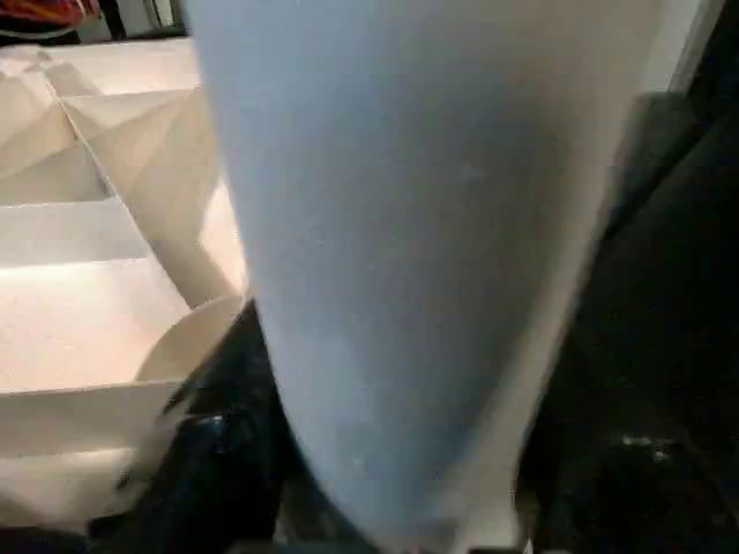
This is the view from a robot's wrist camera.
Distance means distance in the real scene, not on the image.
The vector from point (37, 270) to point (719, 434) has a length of 0.353 meters.
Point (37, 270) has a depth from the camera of 0.266 meters.
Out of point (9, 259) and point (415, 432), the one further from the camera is point (9, 259).
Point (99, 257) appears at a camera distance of 0.272 meters.
